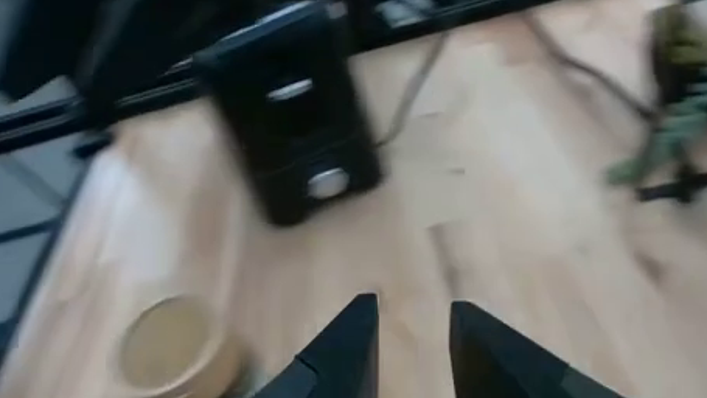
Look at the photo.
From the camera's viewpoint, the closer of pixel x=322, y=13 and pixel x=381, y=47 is pixel x=322, y=13.
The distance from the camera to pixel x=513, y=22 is 24.4 inches.
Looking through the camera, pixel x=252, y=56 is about 14.2 inches away.
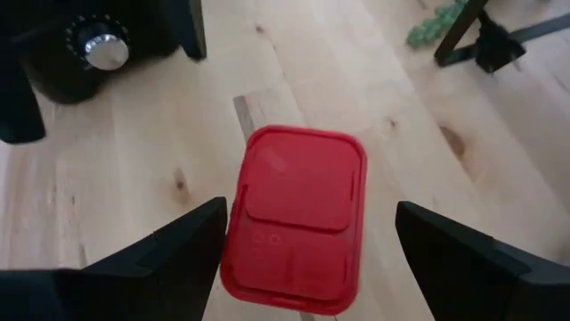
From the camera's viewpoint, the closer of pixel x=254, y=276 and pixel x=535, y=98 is pixel x=254, y=276.
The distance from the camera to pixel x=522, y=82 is 8.3 inches.
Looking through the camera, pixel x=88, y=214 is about 7.4 inches away.
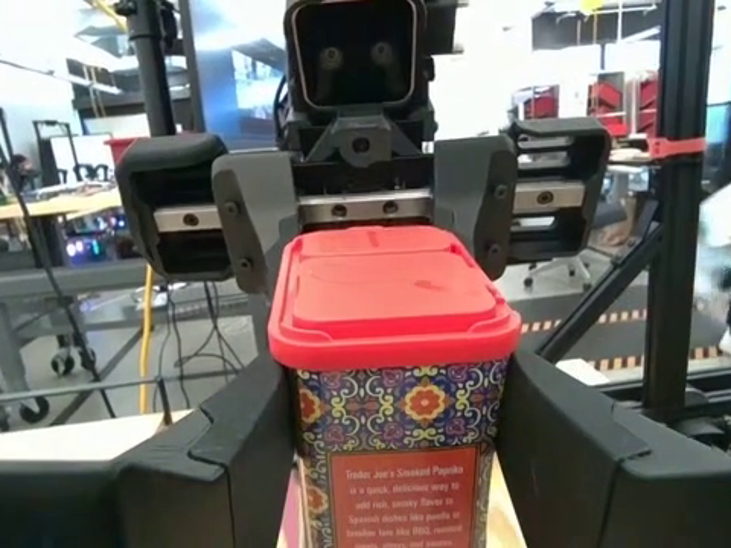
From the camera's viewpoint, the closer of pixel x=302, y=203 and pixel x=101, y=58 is pixel x=302, y=203.
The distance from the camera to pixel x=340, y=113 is 7.6 inches.
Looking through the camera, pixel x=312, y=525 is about 3.8 inches away.
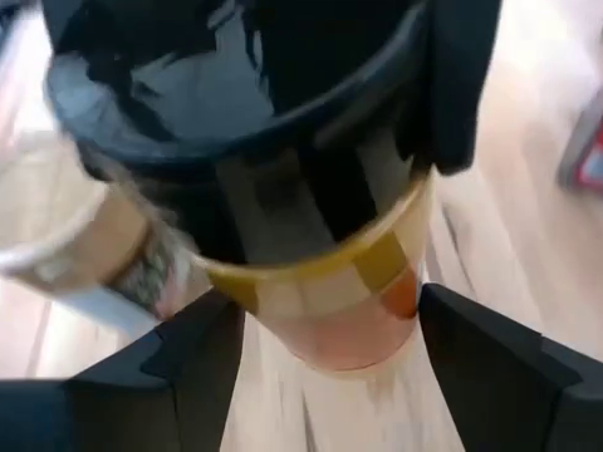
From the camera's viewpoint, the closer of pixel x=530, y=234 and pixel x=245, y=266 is pixel x=245, y=266.
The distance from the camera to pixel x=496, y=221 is 8.4 inches.
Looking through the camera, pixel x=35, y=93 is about 14.7 inches away.
